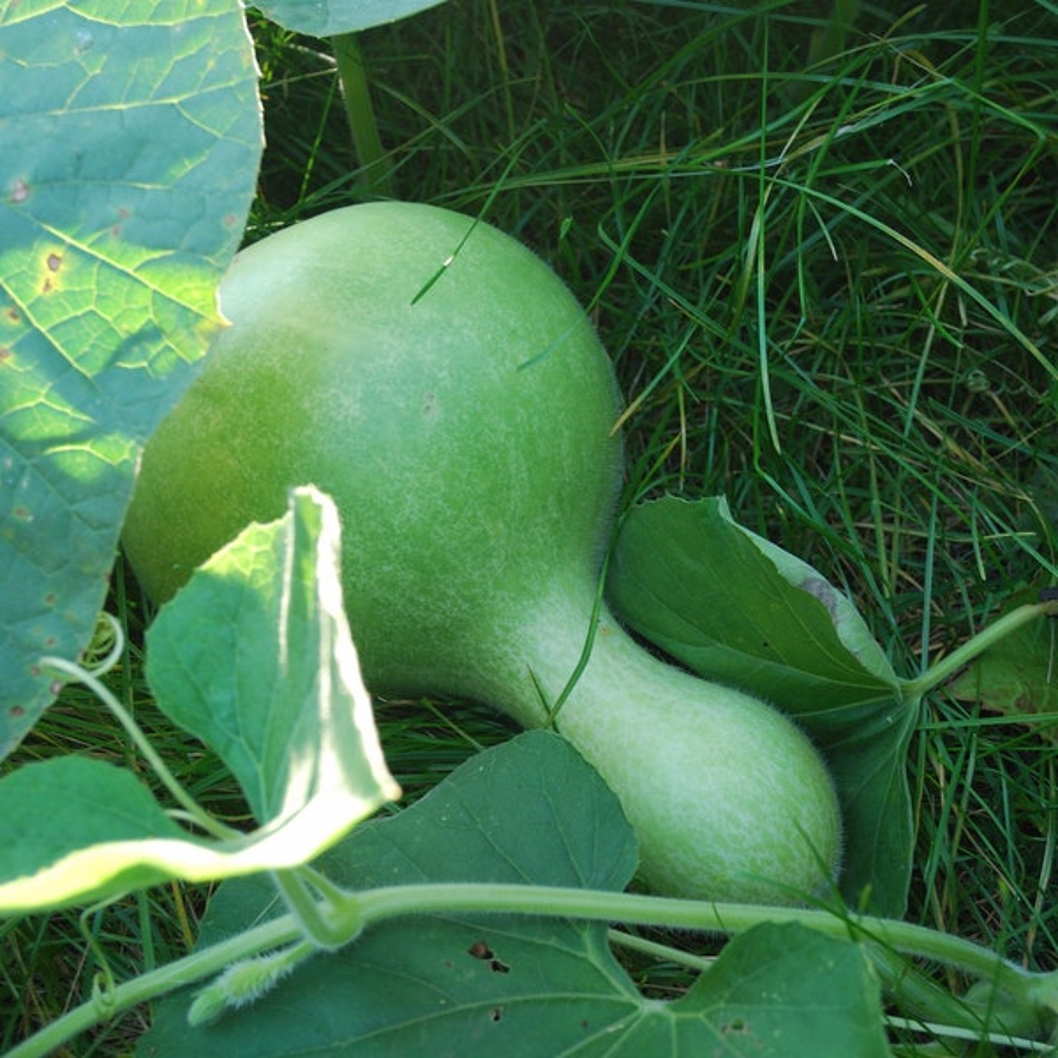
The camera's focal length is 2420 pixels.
Question: Depth to the green gourd, please.
Answer: ~77.3 centimetres

Question: Which of pixel [1044, 64] and the vine stem @ [543, 905] is at the front, depth-wise?
Answer: The vine stem @ [543, 905]

Question: Find the distance between the green leaf @ [521, 954] and the camera.
Answer: ~70.9 centimetres

Question: Camera-to-pixel [843, 886] range?
Answer: ~79.5 centimetres

